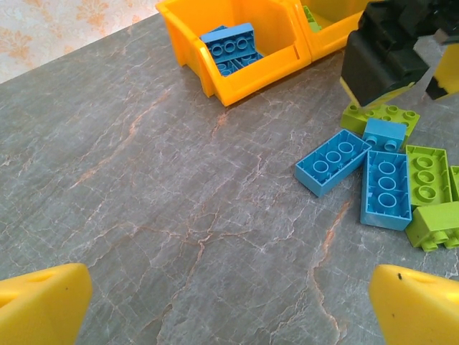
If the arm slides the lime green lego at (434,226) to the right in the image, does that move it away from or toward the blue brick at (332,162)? away from
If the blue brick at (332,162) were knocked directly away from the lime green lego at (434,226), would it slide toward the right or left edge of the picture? left
